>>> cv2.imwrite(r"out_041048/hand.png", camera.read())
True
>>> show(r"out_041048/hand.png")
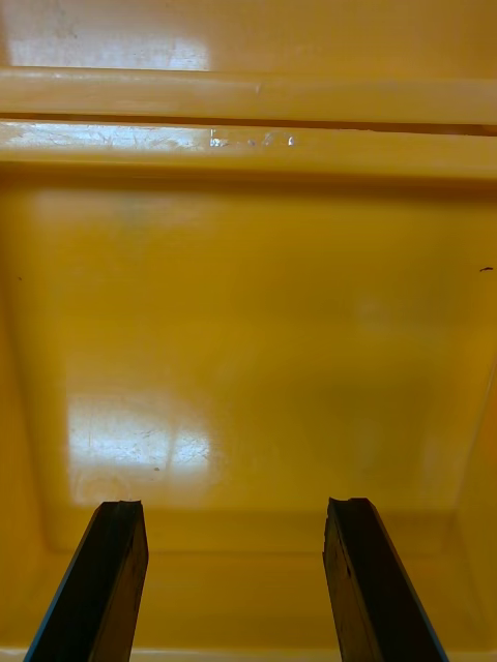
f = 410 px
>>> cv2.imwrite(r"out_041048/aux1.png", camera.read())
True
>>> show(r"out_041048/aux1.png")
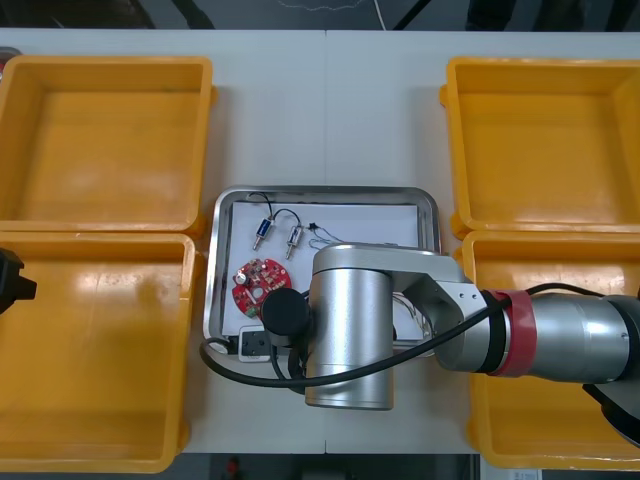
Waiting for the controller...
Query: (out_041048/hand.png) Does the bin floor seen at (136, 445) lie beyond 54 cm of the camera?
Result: No
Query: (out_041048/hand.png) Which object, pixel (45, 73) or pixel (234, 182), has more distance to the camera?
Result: pixel (234, 182)
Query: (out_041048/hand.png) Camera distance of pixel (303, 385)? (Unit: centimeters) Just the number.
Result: 25.7
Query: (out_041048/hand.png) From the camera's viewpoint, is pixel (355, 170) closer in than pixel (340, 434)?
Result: Yes
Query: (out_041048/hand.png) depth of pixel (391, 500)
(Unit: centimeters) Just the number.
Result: 28.9
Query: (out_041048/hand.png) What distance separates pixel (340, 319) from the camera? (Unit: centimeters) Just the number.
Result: 24.3
